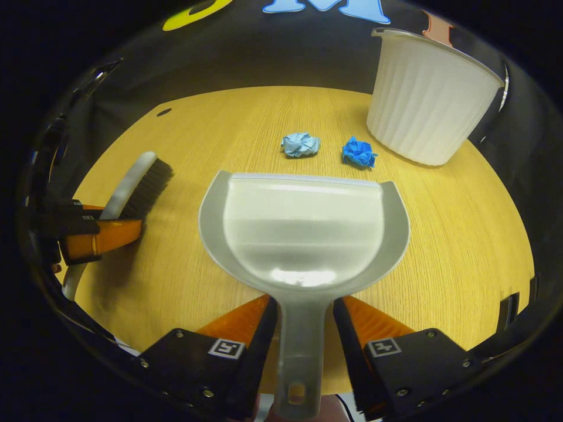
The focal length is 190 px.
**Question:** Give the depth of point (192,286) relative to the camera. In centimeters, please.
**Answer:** About 16.1 cm.

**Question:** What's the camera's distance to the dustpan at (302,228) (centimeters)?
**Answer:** About 18.4 cm.

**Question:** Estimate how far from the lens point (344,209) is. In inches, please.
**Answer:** About 7.6 in.

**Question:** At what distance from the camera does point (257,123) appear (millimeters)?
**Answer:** About 324 mm.

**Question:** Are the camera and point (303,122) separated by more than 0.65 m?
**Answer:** No.

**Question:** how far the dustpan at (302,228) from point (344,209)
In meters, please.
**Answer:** About 0.050 m.

